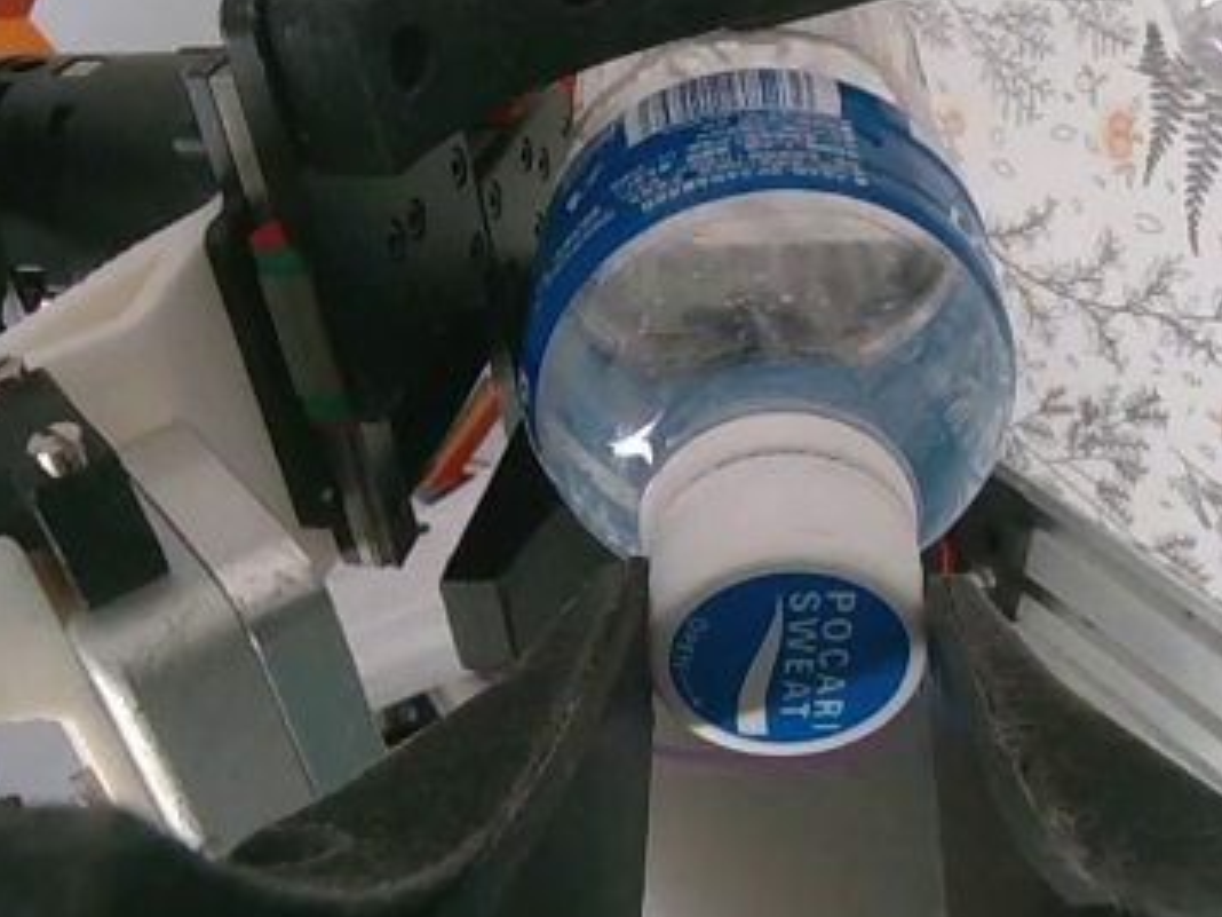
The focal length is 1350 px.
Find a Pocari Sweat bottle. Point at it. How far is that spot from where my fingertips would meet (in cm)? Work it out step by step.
Where the fingertips would meet: at (794, 591), depth ≈ 14.9 cm
Pocari Sweat bottle: at (770, 372), depth ≈ 15.4 cm
Forward = object depth - fingertip depth = 15.4 - 14.9 = 0.5 cm
Right of the fingertips ≈ -0.3 cm
Down from the fingertips ≈ -2.4 cm
Distance = sqrt(forward^2 + right^2 + down^2) = sqrt(0.5^2 + (-0.3)^2 + (-2.4)^2) = 2.5 cm
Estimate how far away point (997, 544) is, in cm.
51.2
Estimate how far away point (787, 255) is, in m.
0.160
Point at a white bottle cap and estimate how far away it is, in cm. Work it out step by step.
Location: (784, 510)
Edges: (769, 413), (799, 755)
Span in pixels = sqrt((799 - 769)^2 + (755 - 413)^2) = 343 px
True span ≈ 3.6 cm
Depth = focal length * true span / span in pixels = 1350 * 3.6 / 343 = 14.2 cm
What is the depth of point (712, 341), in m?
0.158
